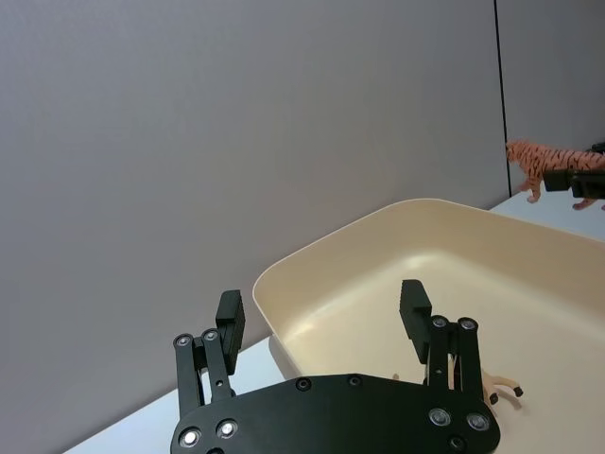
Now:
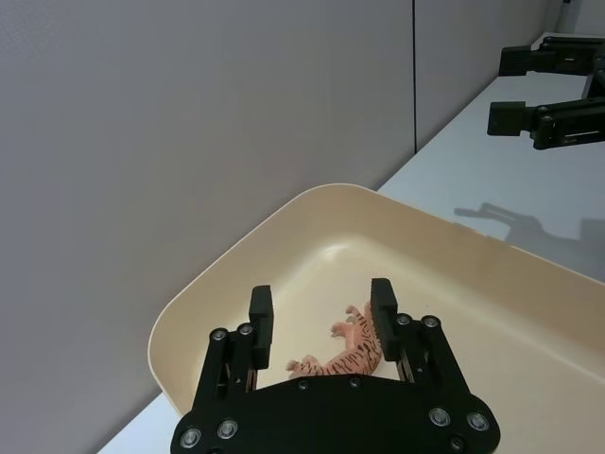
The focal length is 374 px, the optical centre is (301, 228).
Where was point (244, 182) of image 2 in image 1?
[342, 184]
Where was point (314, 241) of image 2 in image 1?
[400, 251]
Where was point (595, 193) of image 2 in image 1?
out of view
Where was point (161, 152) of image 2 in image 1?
[284, 146]
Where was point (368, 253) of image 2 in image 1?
[450, 266]
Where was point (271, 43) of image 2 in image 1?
[369, 83]
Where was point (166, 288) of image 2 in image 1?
[273, 256]
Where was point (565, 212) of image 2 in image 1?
out of view
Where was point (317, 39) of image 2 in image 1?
[406, 84]
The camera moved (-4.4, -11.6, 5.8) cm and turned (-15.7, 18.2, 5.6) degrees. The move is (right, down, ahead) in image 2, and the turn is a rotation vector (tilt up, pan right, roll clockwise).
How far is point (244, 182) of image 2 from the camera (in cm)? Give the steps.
Match in image 1: (342, 184)
Lens distortion: small
Corrected for the turn = (342, 184) rotated by (15.7, -18.2, -5.6) degrees = (209, 73)
Parallax in y = 73 - 182 = -109 px
Pixels from centre = 73 - 228 = -155 px
Depth = (focal length * move down - pixels from centre * move ahead) / parallax = (374 * (-11.6) - (-155) * 5.8) / (-109) = (-4338.4 - (-899)) / (-109) = -3439.4 / (-109) = 31.6 cm
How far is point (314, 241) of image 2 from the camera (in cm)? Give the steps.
Match in image 1: (400, 251)
Lens distortion: small
Corrected for the turn = (400, 251) rotated by (15.7, -18.2, -5.6) degrees = (276, 144)
Parallax in y = 144 - 241 = -97 px
Pixels from centre = 144 - 228 = -84 px
Depth = (focal length * move down - pixels from centre * move ahead) / parallax = (374 * (-11.6) - (-84) * 5.8) / (-97) = (-4338.4 - (-487.2)) / (-97) = -3851.2 / (-97) = 39.7 cm
